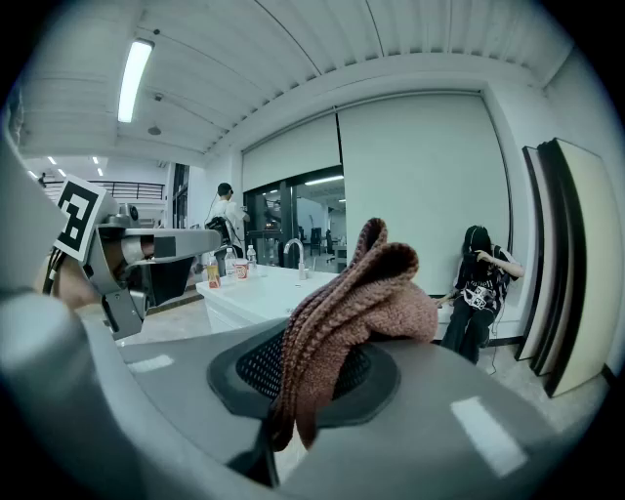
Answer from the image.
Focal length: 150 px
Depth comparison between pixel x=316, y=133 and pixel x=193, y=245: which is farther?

pixel x=316, y=133

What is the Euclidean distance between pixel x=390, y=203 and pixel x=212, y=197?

293.0 cm

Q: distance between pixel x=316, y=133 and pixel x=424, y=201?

141.7 cm

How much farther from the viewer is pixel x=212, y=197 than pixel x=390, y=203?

117.2 cm

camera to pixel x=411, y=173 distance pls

111.9 cm

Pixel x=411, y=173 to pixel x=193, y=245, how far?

158.0 cm

